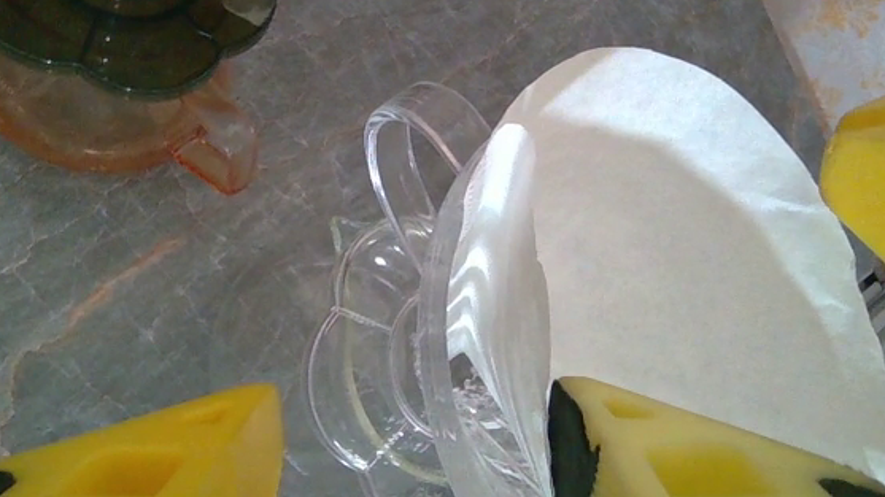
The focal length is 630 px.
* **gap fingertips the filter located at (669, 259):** 89 mm
